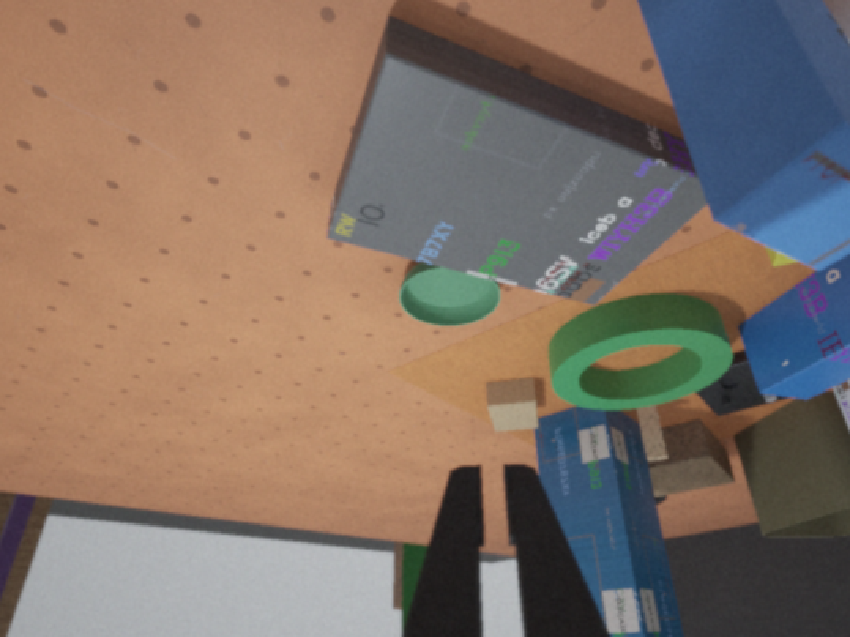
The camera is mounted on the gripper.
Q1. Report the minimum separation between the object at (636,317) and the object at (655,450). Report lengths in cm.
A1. 4

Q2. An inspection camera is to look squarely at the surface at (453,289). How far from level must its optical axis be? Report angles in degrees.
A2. 90

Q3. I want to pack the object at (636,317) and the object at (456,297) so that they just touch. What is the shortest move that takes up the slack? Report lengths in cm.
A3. 6

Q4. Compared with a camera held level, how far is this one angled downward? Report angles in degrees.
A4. 33

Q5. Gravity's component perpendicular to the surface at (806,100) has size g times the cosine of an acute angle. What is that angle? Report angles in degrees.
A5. 90

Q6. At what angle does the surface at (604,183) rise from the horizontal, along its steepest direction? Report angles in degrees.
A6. 0

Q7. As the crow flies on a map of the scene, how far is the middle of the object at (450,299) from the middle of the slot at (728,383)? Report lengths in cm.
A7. 23

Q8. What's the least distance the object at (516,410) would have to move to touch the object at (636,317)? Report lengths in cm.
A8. 2

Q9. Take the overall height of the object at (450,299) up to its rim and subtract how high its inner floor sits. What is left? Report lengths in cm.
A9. 1

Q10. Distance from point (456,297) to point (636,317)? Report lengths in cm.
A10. 10

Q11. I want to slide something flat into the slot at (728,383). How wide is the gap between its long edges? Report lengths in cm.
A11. 1

